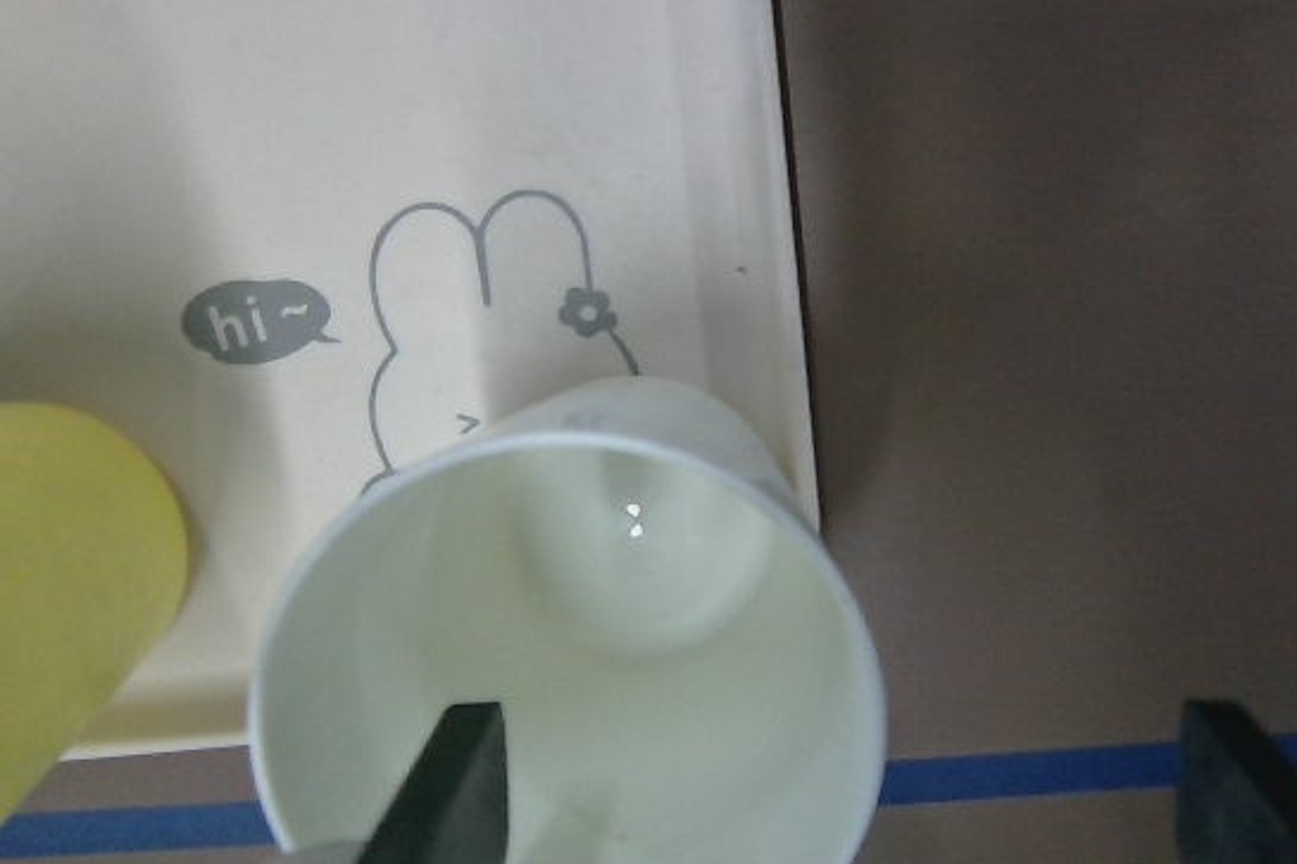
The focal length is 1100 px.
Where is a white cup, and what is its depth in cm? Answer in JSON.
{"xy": [605, 567], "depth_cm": 21.9}
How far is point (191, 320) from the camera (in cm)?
21.0
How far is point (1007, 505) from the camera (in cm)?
21.9
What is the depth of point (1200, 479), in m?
0.218
